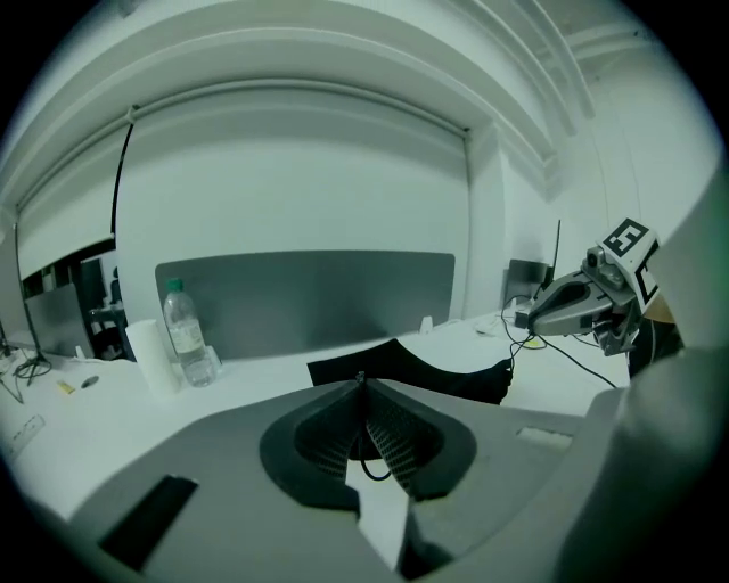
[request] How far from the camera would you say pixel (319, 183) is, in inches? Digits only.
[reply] 22.0
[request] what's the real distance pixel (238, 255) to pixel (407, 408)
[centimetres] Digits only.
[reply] 38.4
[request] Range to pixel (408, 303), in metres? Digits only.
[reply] 0.479
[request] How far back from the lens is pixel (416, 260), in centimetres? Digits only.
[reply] 45.8
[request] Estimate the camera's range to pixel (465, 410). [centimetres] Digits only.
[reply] 6.1
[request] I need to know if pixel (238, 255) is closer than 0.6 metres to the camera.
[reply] Yep
